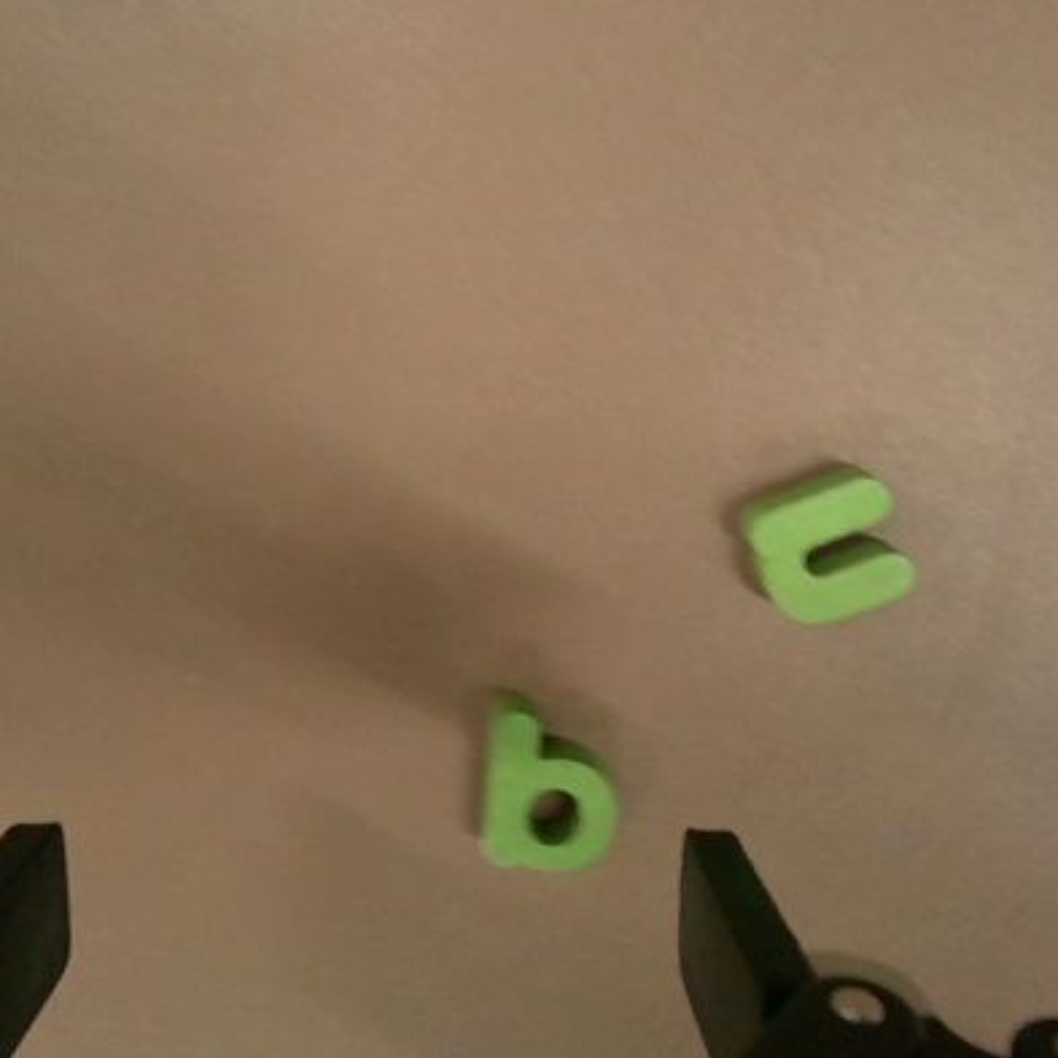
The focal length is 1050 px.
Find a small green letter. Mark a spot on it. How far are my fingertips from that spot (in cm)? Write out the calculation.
Where the fingertips would meet: at (373, 887), depth ≈ 16.4 cm
Small green letter: at (534, 765), depth ≈ 19.0 cm
Ahead = object depth - fingertip depth = 19.0 - 16.4 = 2.6 cm
Right of the fingertips ≈ 2.8 cm
Down from the fingertips ≈ -1.3 cm
Total distance = √(ahead² + right² + down²) = √(2.6² + 2.8² + (-1.3)²) = 4.0 cm
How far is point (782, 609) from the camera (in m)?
0.19
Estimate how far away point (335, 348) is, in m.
0.18
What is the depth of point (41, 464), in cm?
18.8
